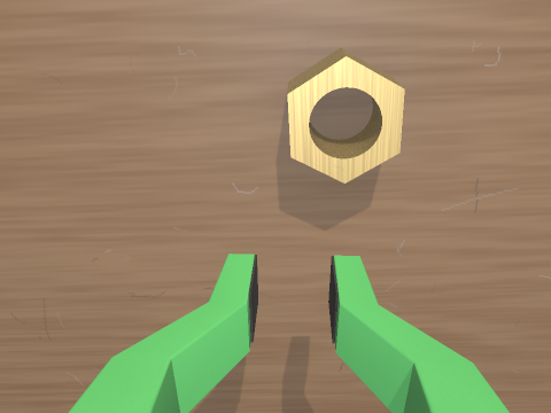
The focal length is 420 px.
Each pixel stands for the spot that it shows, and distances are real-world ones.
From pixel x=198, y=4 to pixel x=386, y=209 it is 108 mm.
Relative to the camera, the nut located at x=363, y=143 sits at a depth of 154 mm.
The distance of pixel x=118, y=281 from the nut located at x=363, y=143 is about 132 mm.
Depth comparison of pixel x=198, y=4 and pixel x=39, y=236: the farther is pixel x=39, y=236.
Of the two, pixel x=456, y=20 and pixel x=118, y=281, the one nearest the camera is pixel x=456, y=20.
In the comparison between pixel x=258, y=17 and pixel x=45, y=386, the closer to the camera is pixel x=258, y=17.
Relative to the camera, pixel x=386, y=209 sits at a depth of 181 mm.
